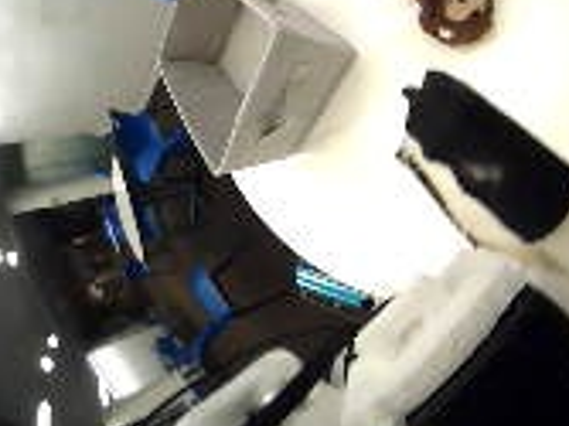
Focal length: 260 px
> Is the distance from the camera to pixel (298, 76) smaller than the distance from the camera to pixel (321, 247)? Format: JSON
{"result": true}
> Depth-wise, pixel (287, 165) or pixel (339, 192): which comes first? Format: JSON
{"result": "pixel (339, 192)"}
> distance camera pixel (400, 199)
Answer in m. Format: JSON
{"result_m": 0.344}
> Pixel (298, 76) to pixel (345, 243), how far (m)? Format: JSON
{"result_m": 0.288}
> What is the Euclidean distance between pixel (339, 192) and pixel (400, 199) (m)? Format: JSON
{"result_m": 0.109}
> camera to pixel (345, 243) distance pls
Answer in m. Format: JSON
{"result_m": 0.449}
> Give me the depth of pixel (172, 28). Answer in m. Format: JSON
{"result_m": 0.425}
